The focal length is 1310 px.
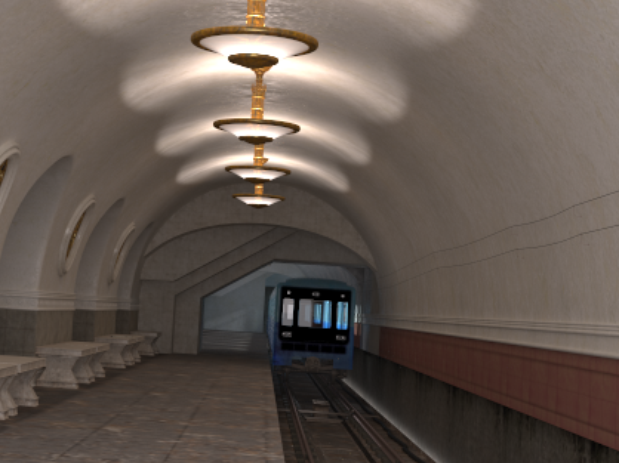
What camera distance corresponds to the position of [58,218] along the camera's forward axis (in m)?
16.9

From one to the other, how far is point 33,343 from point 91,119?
11.5ft

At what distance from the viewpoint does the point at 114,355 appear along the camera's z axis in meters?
22.8

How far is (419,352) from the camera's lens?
22.6 metres

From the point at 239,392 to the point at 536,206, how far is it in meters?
7.15

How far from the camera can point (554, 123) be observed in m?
10.6

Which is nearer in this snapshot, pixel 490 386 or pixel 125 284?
pixel 490 386

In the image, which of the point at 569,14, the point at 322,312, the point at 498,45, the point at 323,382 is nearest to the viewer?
the point at 569,14

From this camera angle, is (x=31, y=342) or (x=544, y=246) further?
(x=31, y=342)

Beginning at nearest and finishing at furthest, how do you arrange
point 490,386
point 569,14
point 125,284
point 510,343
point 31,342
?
point 569,14, point 510,343, point 490,386, point 31,342, point 125,284

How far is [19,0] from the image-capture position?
951 centimetres

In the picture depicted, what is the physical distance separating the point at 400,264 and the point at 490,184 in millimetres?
10823

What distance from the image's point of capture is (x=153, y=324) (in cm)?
3089

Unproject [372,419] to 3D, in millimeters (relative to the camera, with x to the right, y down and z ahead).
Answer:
(1315, 4022, 28706)

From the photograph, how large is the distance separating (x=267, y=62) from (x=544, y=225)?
137 inches

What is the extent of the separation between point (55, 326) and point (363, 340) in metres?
17.3

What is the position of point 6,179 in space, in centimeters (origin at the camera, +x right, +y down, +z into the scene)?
(-301, -51, 1286)

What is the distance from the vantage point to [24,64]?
432 inches

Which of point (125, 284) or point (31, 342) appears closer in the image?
point (31, 342)

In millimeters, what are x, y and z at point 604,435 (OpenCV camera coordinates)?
(2263, 1572, 10560)

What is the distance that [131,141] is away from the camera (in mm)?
17761

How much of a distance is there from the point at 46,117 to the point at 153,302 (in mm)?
18117

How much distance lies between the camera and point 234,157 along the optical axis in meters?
24.4
